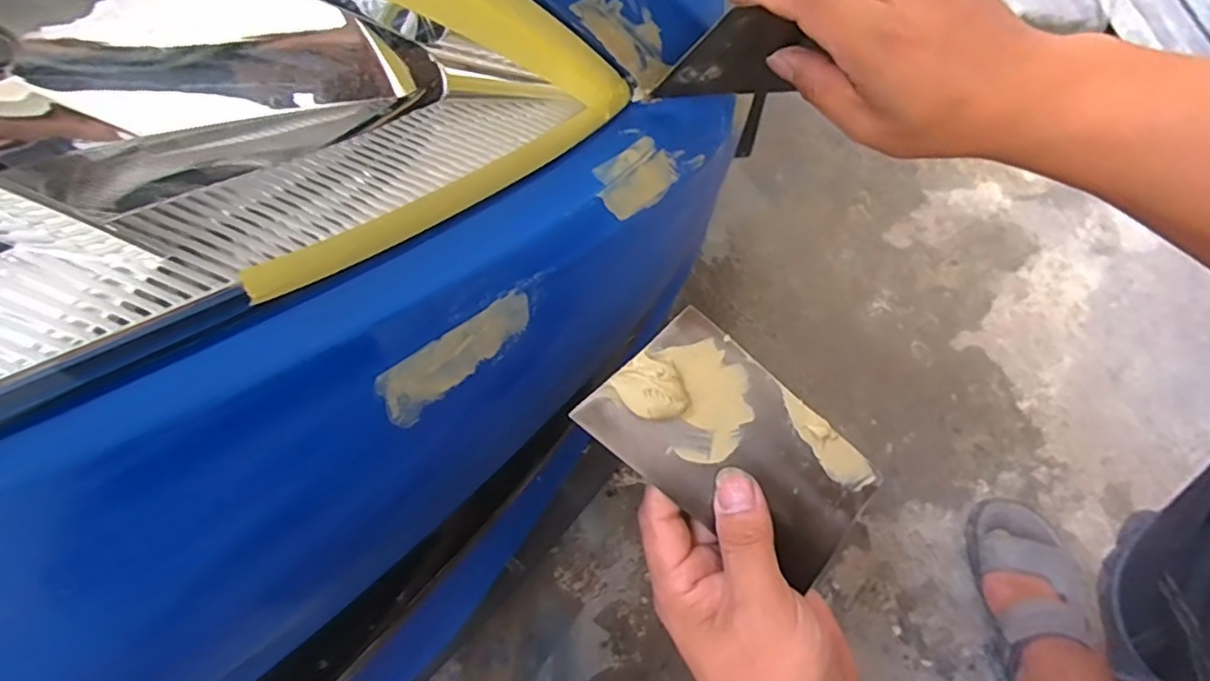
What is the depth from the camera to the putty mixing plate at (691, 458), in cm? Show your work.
Edge pixels: (627, 362), (842, 542)
Actual size parallel to the image plane: about 12.6 cm
Size in pixels = sqrt((842 - 627)^2 + (542 - 362)^2) = 280 px
Focal length: about 610 px
Depth = focal length * actual size / size in pixels = 610 * 12.6 / 280 = 27.4 cm
